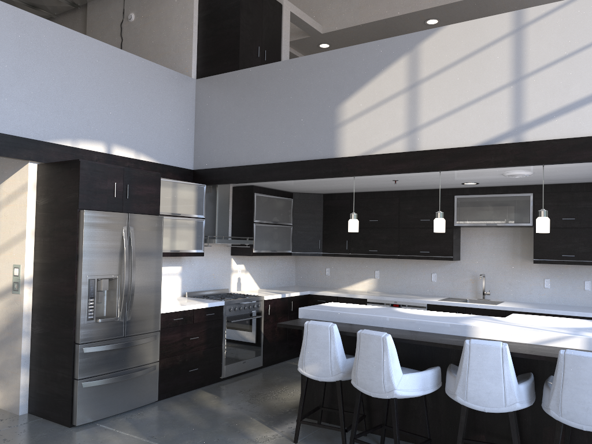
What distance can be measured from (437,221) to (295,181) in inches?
82.9

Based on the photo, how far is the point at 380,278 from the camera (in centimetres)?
729

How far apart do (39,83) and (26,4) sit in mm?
3877

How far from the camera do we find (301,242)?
24.2ft

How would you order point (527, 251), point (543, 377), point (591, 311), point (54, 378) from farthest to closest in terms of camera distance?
point (527, 251)
point (591, 311)
point (54, 378)
point (543, 377)

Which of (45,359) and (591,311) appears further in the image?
(591,311)

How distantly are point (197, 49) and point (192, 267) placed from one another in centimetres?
267

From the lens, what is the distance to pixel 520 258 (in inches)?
248

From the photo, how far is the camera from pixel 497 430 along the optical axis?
365 centimetres

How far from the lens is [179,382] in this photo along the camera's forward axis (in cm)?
509

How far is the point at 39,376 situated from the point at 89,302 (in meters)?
0.86

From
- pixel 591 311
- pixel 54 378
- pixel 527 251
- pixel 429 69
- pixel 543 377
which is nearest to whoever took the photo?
pixel 543 377

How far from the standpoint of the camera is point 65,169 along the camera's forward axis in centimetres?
432

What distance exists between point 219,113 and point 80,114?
161 cm

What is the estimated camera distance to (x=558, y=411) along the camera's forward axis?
118 inches

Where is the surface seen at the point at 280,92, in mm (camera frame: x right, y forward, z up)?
(-171, 5507, 1473)

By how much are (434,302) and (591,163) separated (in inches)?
95.8

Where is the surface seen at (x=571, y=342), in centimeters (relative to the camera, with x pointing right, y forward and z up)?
(184, 342, -75)

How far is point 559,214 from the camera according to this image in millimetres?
5790

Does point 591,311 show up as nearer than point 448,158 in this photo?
No

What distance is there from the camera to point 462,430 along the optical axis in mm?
3273

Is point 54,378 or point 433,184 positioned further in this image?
point 433,184

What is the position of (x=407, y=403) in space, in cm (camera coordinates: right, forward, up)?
(87, 401, -136)
